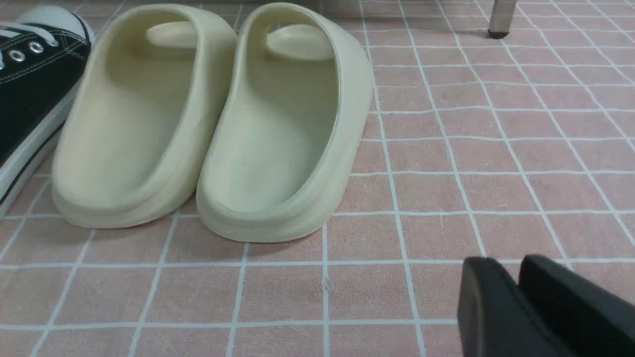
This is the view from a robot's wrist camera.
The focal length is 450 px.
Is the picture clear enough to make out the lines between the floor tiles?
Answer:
Yes, the image is clear enough that the pale lines between the tiles are easy to see.
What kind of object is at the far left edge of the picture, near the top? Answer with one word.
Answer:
Sneaker
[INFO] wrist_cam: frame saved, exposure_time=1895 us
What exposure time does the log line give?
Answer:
1895 us
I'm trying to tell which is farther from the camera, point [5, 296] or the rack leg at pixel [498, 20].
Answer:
The rack leg at pixel [498, 20].
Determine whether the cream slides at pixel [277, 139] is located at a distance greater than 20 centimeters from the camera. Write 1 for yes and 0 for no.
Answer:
1
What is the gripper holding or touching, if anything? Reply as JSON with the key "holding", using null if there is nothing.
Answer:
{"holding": null}
